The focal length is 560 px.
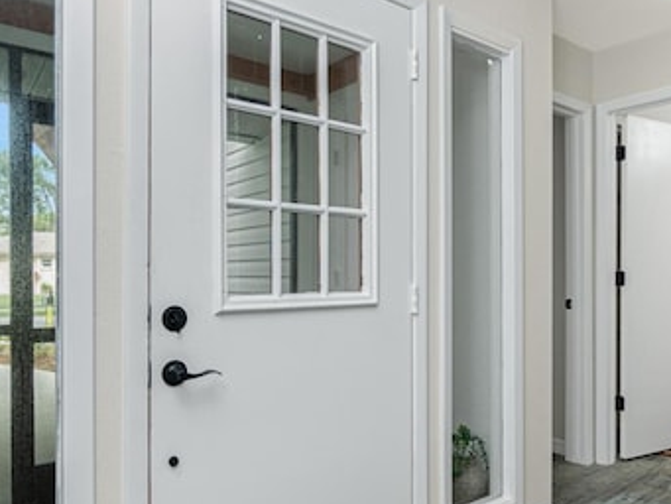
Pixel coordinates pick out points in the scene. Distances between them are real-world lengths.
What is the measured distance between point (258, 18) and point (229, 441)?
4.05 feet

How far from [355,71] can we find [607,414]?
2690 mm

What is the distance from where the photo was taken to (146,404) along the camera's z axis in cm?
141

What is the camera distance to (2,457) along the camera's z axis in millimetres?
1301

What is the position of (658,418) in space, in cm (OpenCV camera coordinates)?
(208, 108, 351)

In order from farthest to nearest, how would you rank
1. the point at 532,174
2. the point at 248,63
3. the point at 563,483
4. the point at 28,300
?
the point at 563,483 > the point at 532,174 > the point at 248,63 > the point at 28,300

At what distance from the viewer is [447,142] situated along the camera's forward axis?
6.94 feet

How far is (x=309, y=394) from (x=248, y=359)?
0.25 meters

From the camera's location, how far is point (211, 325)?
1.54 metres

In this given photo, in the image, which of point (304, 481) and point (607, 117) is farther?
point (607, 117)

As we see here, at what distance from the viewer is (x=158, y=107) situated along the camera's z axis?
4.80 ft

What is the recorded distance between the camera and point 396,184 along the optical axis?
1.96m

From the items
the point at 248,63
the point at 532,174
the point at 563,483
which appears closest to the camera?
the point at 248,63

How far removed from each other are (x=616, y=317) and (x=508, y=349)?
1.41m

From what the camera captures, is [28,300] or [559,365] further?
[559,365]

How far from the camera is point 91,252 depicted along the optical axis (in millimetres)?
1350

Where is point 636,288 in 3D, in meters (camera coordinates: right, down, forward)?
(1.89, 0.23, 3.44)

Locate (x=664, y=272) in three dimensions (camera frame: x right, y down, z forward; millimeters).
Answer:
(2150, 139, 3591)

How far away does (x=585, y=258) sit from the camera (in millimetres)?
3389

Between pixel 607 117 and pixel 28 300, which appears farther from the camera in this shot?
pixel 607 117

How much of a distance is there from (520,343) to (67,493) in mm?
1829

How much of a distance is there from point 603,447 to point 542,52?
7.74 ft

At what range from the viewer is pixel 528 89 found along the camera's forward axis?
8.28ft
